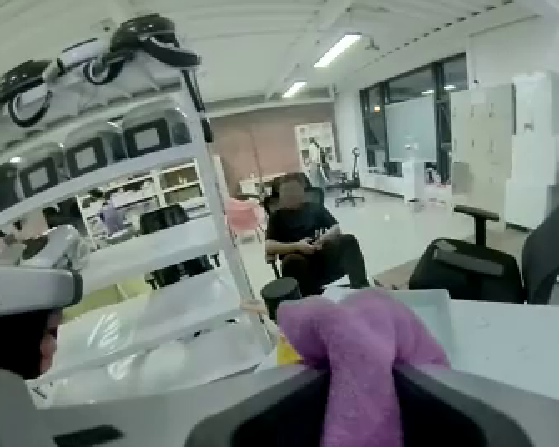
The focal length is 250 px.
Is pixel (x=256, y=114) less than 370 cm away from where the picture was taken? no
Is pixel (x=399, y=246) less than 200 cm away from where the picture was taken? no
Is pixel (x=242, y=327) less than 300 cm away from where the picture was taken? yes
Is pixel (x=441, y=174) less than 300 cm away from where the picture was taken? no
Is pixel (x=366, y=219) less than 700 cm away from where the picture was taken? yes
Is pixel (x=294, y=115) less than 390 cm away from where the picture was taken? no
